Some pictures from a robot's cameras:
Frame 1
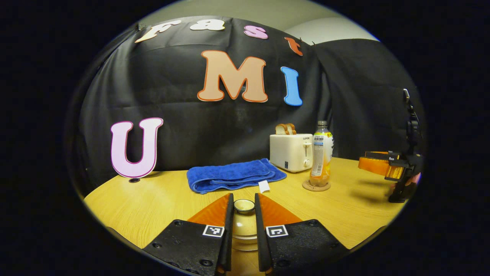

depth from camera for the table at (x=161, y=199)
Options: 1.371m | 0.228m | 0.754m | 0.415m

0.228m

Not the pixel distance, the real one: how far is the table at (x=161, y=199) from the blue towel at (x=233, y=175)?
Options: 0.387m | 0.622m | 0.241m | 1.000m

0.241m

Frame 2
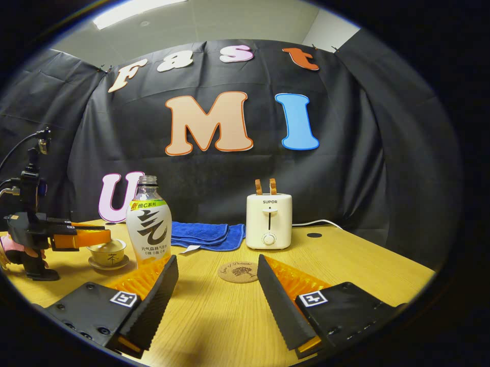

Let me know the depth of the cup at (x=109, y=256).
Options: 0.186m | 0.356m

0.186m

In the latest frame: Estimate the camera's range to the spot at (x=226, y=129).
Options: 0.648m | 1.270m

0.648m

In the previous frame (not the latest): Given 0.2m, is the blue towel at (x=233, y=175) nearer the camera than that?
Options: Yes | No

No

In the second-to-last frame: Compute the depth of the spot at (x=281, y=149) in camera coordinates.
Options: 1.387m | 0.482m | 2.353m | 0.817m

0.482m

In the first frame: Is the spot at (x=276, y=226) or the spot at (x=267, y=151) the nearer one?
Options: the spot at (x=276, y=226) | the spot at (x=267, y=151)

the spot at (x=276, y=226)

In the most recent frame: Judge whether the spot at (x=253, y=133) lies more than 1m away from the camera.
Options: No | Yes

No

